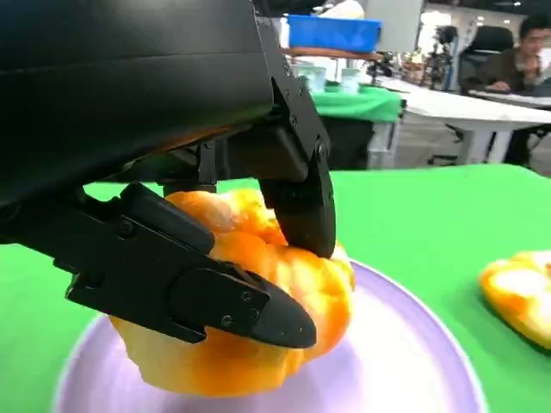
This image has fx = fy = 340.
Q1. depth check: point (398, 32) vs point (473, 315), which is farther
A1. point (398, 32)

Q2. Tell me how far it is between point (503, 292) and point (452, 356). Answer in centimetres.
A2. 8

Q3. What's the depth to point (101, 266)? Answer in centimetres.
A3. 8

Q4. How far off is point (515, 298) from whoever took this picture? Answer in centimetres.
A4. 22

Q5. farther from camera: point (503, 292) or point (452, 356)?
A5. point (503, 292)

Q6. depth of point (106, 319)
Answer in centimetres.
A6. 18

